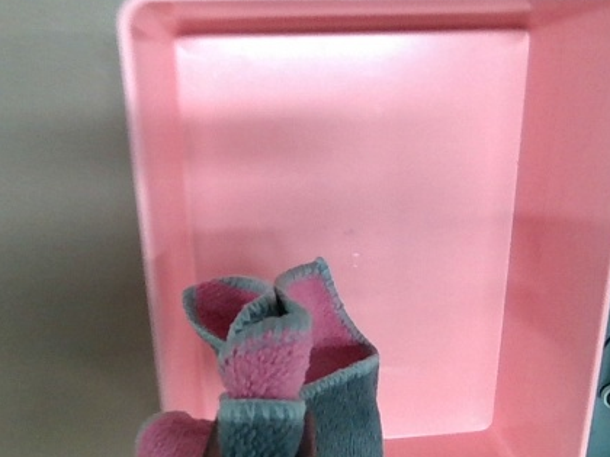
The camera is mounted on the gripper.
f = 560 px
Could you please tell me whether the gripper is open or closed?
The gripper's jaws can't be seen clearly enough to say whether it is open or closed.

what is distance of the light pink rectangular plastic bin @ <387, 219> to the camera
Approx. 375 mm.

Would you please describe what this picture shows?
A folded pink and grey fuzzy cloth is held over an empty pink rectangular plastic container that sits on a grey surface.

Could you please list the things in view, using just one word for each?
Cloth, container, surface

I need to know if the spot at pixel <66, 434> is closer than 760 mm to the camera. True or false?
True.

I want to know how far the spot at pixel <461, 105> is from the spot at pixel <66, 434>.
Approx. 359 mm.

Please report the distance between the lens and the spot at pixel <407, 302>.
Approx. 395 mm.

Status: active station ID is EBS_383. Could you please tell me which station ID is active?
The active station ID is EBS_383.

